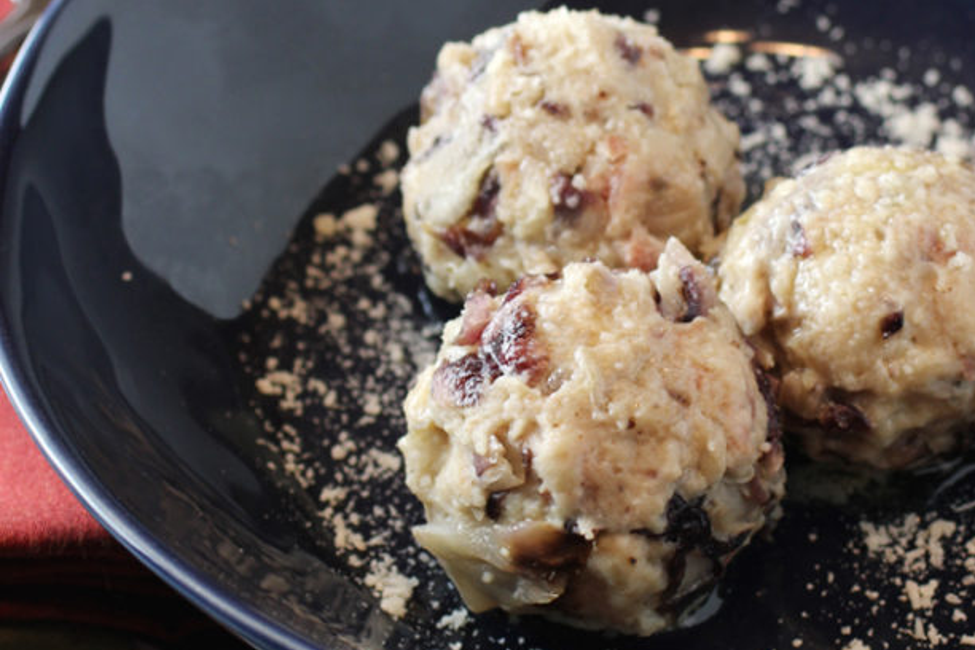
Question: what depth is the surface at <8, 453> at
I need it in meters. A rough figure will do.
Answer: 0.39

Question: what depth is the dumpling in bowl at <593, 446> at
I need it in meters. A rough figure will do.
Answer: 0.35

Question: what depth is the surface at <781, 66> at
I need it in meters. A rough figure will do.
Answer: 0.47

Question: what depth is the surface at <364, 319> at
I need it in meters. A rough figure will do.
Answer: 0.42

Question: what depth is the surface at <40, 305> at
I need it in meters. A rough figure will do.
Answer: 0.38

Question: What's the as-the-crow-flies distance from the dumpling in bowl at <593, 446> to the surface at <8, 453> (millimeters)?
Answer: 99

